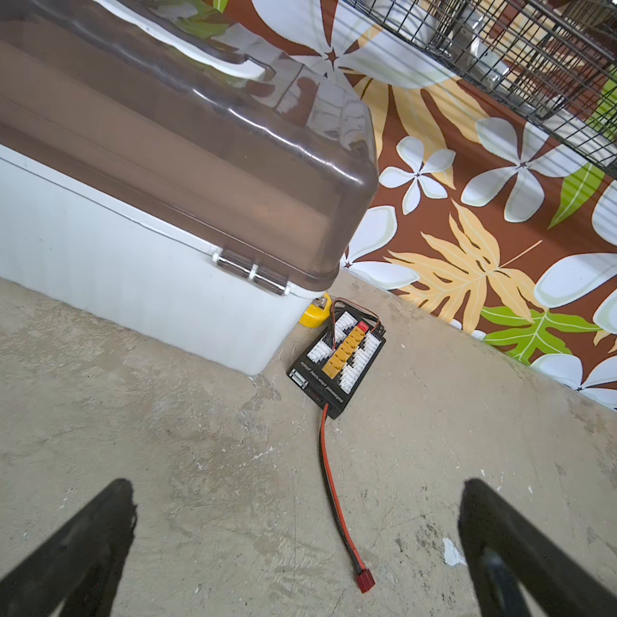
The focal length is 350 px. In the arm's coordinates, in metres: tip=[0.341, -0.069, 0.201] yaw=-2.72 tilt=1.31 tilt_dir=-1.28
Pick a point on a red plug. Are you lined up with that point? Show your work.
Red plug: pixel (364, 580)
Where the gripper would land if lowered vertically: (162, 616)
Error right in the picture ≈ 0.143 m
Error up in the picture ≈ 0.023 m
Picture right, in the arm's axes = (cos(yaw), sin(yaw)) = (cos(-2.72), sin(-2.72)) = (-0.912, -0.409)
Picture up, in the arm's axes = (-sin(yaw), cos(yaw)) = (0.409, -0.912)
Move = error right · picture right + error up · picture up = 0.143 · (-0.912, -0.409) + 0.023 · (0.409, -0.912) = (-0.121, -0.079) m
Goal = tip + move = (0.341, -0.069) + (-0.121, -0.079) = (0.220, -0.148) m
Length of the move = √((-0.121)² + (-0.079)²) = 0.145 m
Lined up (within 0.02 m)? 0.145 ≥ 0.02, so no
